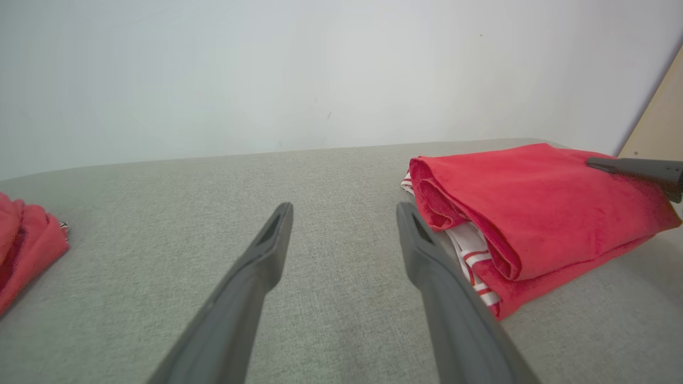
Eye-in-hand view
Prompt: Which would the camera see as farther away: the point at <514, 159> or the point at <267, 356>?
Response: My answer is the point at <514, 159>.

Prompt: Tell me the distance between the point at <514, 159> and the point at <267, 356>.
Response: Around 29.4 cm, point to point.

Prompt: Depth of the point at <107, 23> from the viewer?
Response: Depth: 41.9 cm.

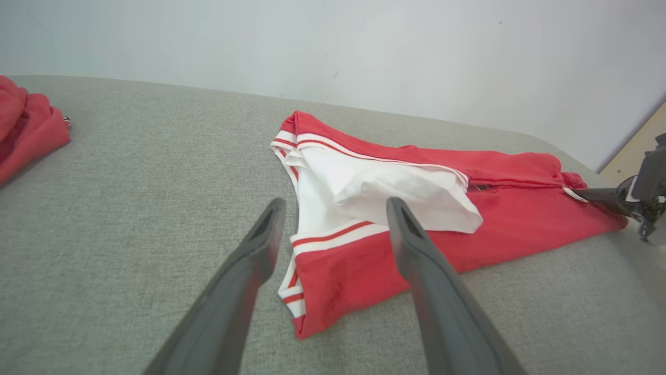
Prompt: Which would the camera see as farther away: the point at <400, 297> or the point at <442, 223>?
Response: My answer is the point at <442, 223>.

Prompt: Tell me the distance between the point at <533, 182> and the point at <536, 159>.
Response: Around 8.1 cm, point to point.

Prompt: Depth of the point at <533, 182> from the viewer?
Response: Depth: 28.1 cm.

